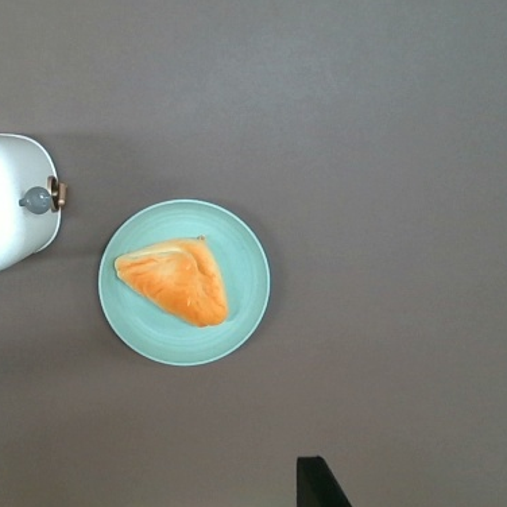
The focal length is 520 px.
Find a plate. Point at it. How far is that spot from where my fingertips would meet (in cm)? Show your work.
Where the fingertips would meet: pixel (148, 454), depth ≈ 15.5 cm
Plate: pixel (246, 305), depth ≈ 62.3 cm
Ahead = object depth - fingertip depth = 62.3 - 15.5 = 46.8 cm
Right of the fingertips ≈ 8.8 cm
Down from the fingertips ≈ -1.8 cm
Total distance = √(ahead² + right² + down²) = √(46.8² + 8.8² + (-1.8)²) = 47.7 cm
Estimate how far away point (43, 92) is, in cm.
58.2
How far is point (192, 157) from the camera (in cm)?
59.7
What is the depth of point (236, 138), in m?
0.59
